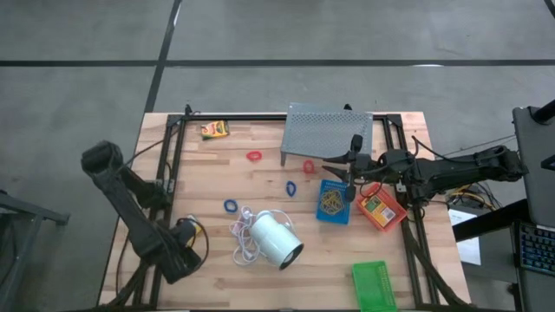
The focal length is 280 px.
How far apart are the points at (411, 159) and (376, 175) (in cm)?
10.3
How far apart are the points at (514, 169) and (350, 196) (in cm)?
42.6
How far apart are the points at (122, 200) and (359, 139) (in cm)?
62.5
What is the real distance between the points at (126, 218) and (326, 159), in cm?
53.5
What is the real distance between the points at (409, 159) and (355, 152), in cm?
14.4
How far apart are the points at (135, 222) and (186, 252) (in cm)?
22.6
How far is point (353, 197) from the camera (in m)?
0.737
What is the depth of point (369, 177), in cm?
70.2
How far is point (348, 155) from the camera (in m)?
0.768
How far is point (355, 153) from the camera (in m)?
0.772
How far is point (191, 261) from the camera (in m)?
0.804
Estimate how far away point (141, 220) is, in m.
0.656
